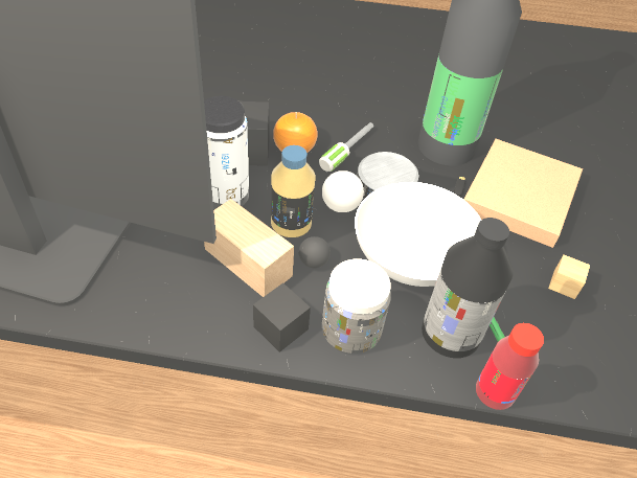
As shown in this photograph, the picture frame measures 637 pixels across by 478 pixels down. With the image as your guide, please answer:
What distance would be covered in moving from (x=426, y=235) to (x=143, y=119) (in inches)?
16.34

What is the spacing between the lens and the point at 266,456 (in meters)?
1.298

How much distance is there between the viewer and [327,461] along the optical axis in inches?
51.18

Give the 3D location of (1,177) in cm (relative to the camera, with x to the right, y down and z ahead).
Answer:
(-34.5, -6.7, 65.7)

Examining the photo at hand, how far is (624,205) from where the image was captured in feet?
2.946

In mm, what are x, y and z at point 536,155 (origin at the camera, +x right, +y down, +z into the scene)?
(320, -123, 918)

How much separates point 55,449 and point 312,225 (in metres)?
0.831

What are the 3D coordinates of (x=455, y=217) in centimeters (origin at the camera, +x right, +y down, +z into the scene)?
(18.0, -2.9, 81.9)

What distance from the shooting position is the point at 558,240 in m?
0.846

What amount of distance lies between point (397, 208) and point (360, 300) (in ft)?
0.744

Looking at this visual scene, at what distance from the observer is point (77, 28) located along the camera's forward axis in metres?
0.515

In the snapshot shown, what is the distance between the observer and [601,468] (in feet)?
4.379

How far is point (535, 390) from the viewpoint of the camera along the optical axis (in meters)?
0.696

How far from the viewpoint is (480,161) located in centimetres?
94.1

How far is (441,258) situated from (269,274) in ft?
0.762

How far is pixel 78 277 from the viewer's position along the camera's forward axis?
0.741 m
